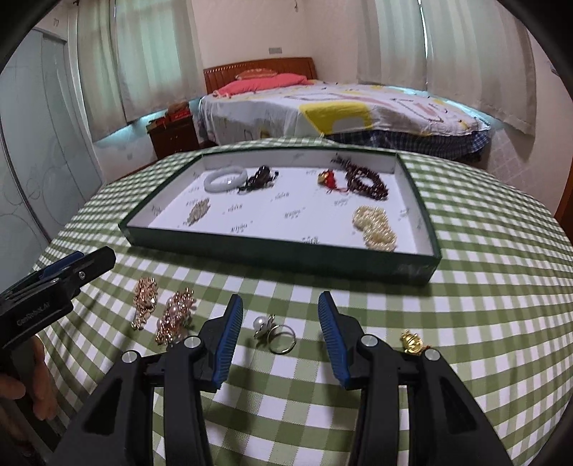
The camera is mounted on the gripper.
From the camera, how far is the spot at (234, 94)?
160.4cm.
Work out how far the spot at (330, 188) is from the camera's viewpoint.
26.9cm.
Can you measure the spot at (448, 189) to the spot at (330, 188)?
19.2cm.
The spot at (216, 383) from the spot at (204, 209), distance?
23.1cm.
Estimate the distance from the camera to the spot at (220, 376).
6.8cm.
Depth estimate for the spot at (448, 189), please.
25.1cm.
